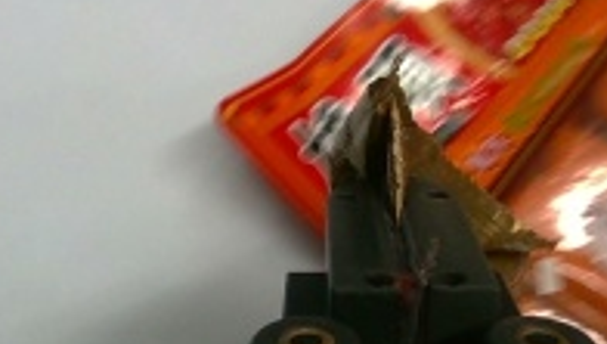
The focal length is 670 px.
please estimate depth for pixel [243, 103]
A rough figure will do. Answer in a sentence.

The depth of pixel [243, 103] is 21 centimetres.

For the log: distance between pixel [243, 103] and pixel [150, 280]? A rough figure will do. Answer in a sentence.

distance from pixel [243, 103] to pixel [150, 280] is roughly 6 centimetres

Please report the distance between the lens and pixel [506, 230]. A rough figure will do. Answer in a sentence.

Looking through the camera, pixel [506, 230] is about 12 centimetres away.

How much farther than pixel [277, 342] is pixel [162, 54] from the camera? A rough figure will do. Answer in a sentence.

The front-to-back separation from pixel [277, 342] back to pixel [162, 54] is 17 centimetres.

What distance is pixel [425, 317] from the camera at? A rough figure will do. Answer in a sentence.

From the lens, pixel [425, 317] is about 8 centimetres away.

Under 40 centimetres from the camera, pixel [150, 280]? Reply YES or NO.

YES

